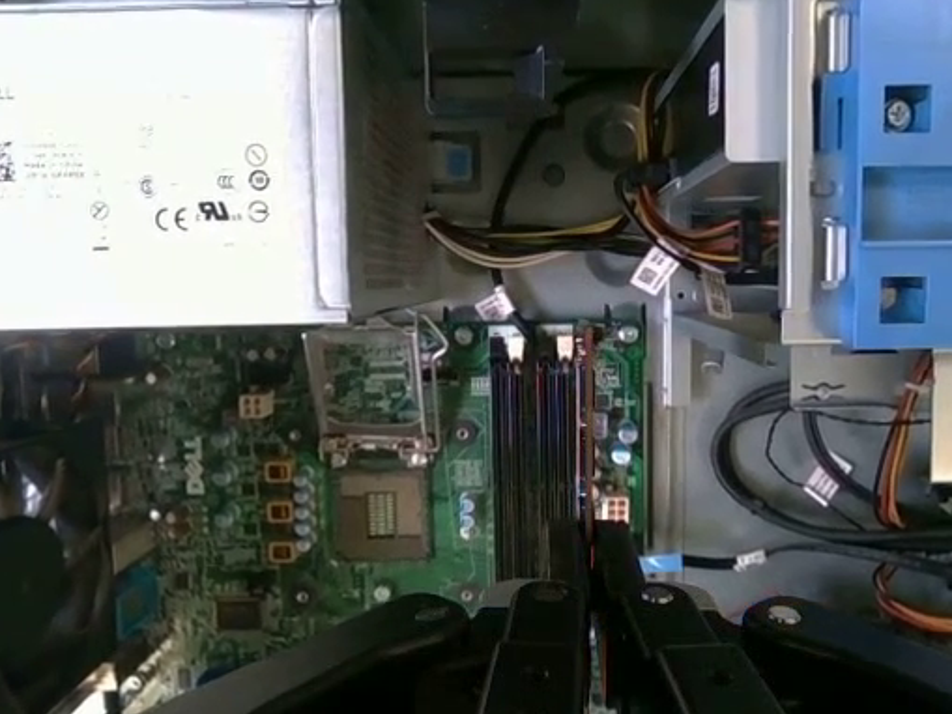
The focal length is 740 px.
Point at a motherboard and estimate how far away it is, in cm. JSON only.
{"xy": [324, 473], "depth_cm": 32.9}
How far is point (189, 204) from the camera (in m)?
0.179
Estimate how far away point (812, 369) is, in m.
0.282
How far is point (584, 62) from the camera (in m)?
0.303
